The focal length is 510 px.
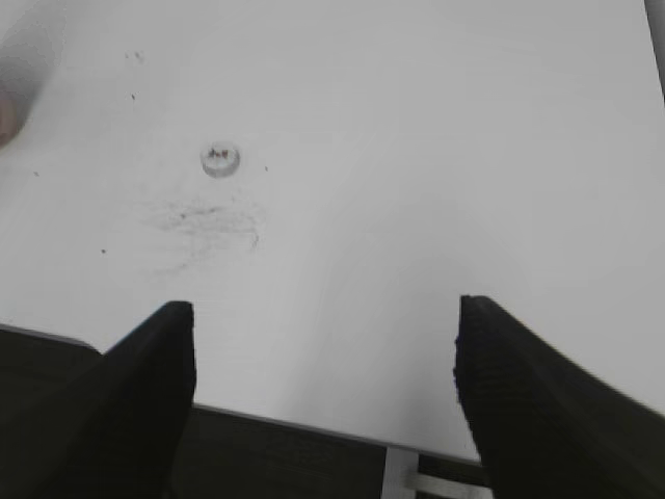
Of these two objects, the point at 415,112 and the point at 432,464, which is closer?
the point at 415,112

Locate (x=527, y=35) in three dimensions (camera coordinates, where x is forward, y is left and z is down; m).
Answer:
(0.517, -0.193, -0.195)

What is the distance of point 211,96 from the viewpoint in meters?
0.456

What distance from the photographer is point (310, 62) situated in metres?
0.482

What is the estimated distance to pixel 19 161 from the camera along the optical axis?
1.343 ft

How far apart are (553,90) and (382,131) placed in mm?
172

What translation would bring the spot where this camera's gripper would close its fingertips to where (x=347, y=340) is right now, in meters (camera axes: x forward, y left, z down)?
(0.232, -0.010, 0.051)

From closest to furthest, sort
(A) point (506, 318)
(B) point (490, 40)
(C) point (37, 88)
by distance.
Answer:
1. (A) point (506, 318)
2. (C) point (37, 88)
3. (B) point (490, 40)

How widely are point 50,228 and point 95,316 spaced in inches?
3.26

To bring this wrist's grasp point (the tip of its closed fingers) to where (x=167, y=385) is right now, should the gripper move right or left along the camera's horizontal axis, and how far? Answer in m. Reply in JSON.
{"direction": "left", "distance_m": 0.031}

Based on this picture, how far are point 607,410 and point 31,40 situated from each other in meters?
0.551

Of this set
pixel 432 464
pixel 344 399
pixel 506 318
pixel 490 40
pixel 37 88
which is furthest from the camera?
pixel 432 464

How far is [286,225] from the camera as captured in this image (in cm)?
39.5

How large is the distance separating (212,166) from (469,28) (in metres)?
0.300

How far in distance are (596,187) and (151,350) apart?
42.5 cm

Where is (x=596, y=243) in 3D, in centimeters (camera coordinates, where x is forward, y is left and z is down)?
(40.3, -20.5, 1.1)

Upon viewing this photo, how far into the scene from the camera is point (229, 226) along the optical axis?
39.2 cm

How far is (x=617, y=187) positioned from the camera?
431 mm

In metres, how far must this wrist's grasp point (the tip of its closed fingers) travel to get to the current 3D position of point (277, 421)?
0.230

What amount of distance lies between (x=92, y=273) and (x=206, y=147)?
0.435 ft

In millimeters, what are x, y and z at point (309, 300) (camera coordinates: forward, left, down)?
(365, 19, 51)

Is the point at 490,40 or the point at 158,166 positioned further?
the point at 490,40

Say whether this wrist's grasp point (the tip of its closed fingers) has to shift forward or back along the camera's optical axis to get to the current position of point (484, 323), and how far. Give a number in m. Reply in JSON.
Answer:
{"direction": "back", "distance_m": 0.018}

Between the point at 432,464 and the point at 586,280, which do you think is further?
the point at 432,464

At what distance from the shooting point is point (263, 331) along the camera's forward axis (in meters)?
0.353

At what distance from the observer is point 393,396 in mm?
337

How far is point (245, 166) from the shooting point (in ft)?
1.378
